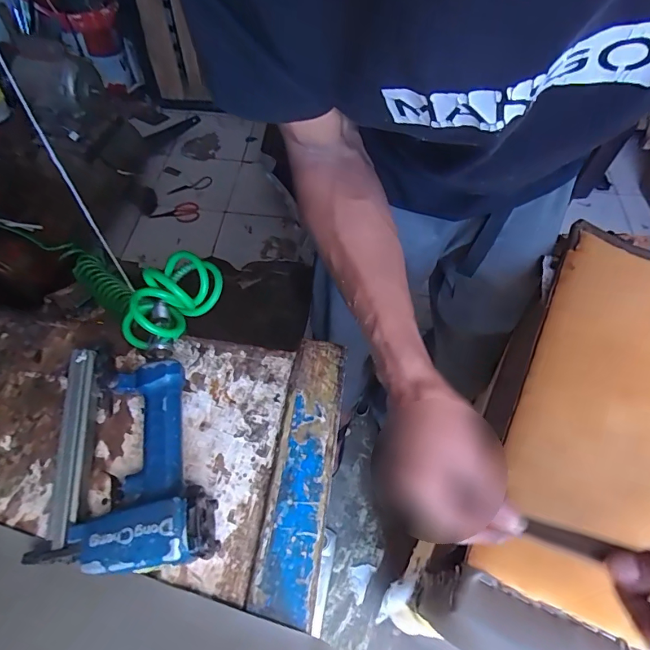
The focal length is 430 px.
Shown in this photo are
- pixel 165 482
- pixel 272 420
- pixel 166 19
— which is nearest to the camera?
pixel 165 482

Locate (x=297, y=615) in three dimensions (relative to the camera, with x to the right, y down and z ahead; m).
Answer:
(-0.021, 0.223, 0.333)

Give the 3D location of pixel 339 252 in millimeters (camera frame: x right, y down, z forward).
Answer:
(13, -64, 383)

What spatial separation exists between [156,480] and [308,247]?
3.780 feet

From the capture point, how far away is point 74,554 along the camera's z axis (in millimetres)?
322

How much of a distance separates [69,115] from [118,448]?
3.776ft

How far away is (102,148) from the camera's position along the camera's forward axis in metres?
1.261

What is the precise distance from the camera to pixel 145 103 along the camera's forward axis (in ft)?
6.428

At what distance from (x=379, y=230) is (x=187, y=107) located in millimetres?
1851

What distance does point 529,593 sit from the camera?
1.203ft

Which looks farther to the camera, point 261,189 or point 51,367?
point 261,189

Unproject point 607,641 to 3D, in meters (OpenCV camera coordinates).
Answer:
(0.227, 0.254, 0.347)

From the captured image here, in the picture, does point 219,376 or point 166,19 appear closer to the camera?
point 219,376

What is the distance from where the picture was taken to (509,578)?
375 millimetres

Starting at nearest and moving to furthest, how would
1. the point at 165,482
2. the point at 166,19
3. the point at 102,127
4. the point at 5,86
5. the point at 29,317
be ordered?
1. the point at 165,482
2. the point at 29,317
3. the point at 102,127
4. the point at 5,86
5. the point at 166,19

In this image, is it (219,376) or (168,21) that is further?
(168,21)

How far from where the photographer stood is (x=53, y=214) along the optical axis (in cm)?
131.1

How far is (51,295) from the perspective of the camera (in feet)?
3.730

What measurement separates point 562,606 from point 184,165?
70.58 inches

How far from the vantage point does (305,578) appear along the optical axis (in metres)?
0.344

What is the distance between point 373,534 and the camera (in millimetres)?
1008

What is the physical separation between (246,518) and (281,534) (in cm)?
3.4

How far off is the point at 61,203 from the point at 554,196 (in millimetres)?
1409
